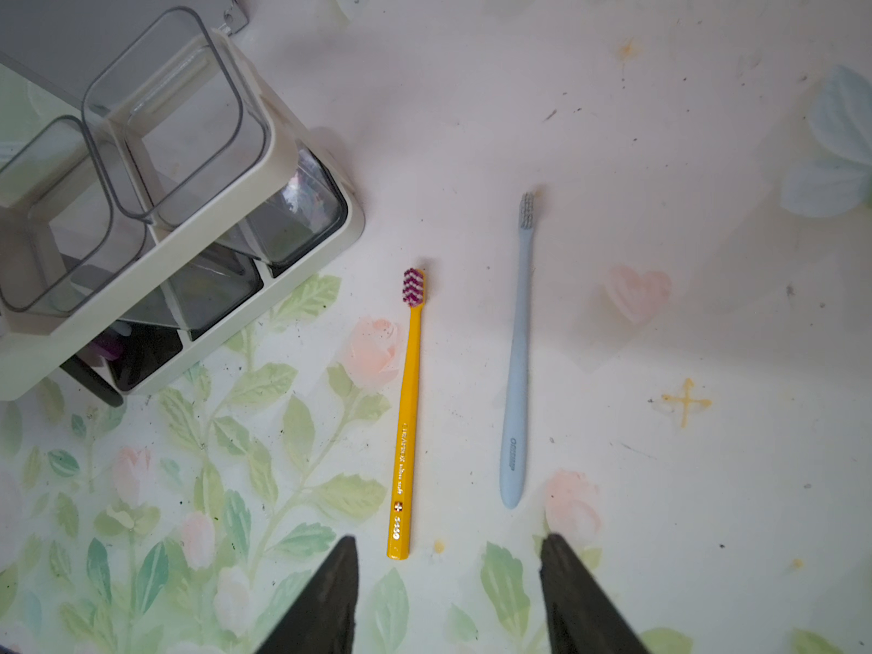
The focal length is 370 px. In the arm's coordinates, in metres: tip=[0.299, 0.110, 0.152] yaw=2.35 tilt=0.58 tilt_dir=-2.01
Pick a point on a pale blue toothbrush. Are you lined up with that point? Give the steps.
Pale blue toothbrush: at (515, 418)
Going straight down, the gripper lands at: (500, 445)
Error right in the picture ≈ 0.009 m
Error up in the picture ≈ 0.016 m
Picture right, in the arm's axes = (cos(yaw), sin(yaw)) = (cos(2.35), sin(2.35)) = (-0.703, 0.711)
Picture up, in the arm's axes = (-sin(yaw), cos(yaw)) = (-0.711, -0.703)
Move = error right * picture right + error up * picture up = 0.009 * (-0.703, 0.711) + 0.016 * (-0.711, -0.703) = (-0.018, -0.005) m
New position = tip + move = (0.299, 0.110) + (-0.018, -0.005) = (0.281, 0.105) m
Distance to move = sqrt((-0.018)^2 + (-0.005)^2) = 0.019 m
Lined up (within 0.02 m)? 0.019 < 0.02, so yes
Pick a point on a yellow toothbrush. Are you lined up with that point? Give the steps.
Yellow toothbrush: at (399, 537)
Going straight down, the gripper lands at: (500, 445)
Error right in the picture ≈ -0.065 m
Error up in the picture ≈ -0.056 m
Picture right, in the arm's axes = (cos(yaw), sin(yaw)) = (cos(2.35), sin(2.35)) = (-0.703, 0.711)
Picture up, in the arm's axes = (-sin(yaw), cos(yaw)) = (-0.711, -0.703)
Move = error right * picture right + error up * picture up = -0.065 * (-0.703, 0.711) + (-0.056) * (-0.711, -0.703) = (0.086, -0.007) m
New position = tip + move = (0.299, 0.110) + (0.086, -0.007) = (0.385, 0.103) m
Distance to move = sqrt(0.086^2 + (-0.007)^2) = 0.086 m
Lined up (within 0.02 m)? 0.086 >= 0.02, so no
